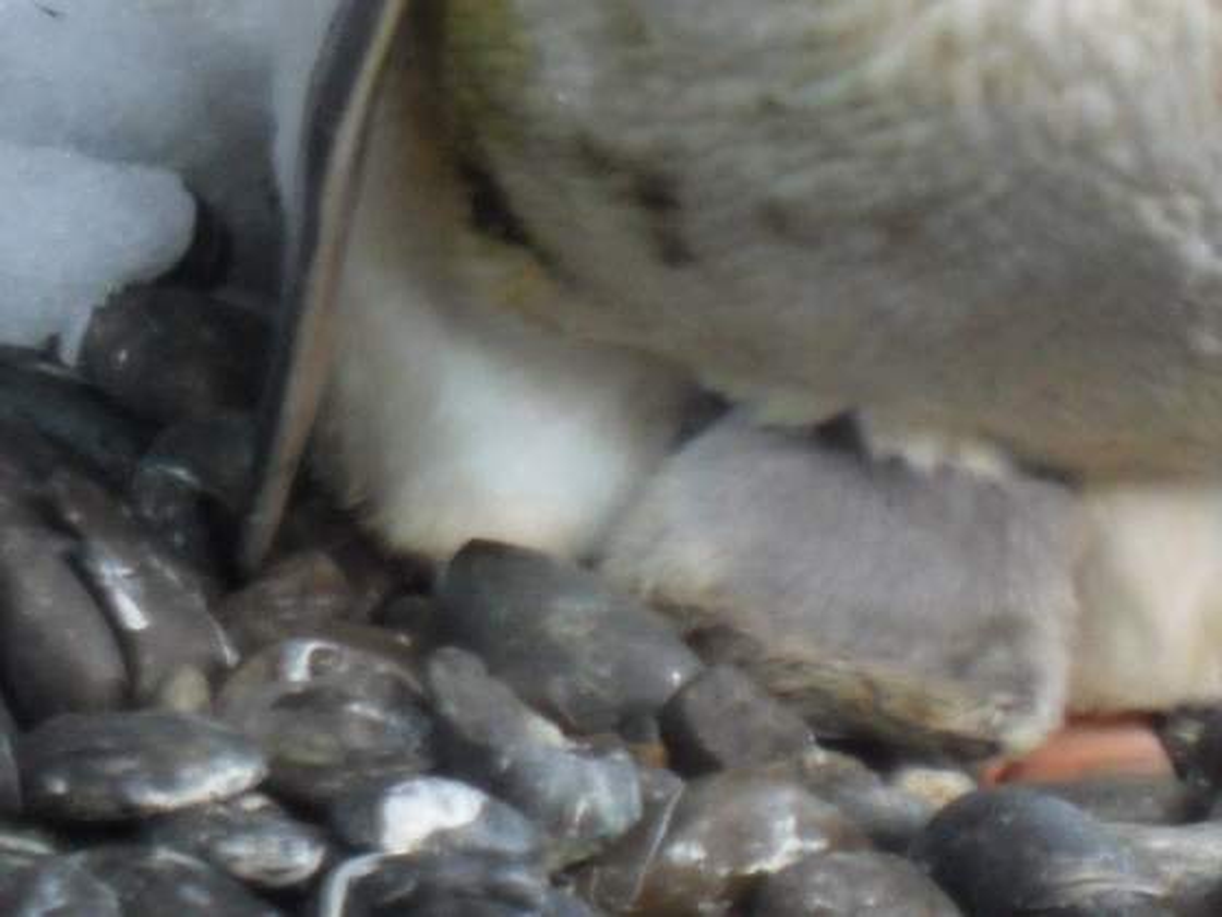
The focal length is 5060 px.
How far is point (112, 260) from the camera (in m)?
1.25
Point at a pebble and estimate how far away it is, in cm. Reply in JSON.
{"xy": [561, 636], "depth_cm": 114.6}
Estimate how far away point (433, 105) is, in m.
1.17
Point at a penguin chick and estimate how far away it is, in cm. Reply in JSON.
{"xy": [867, 570], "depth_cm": 119.5}
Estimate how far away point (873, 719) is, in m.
1.18
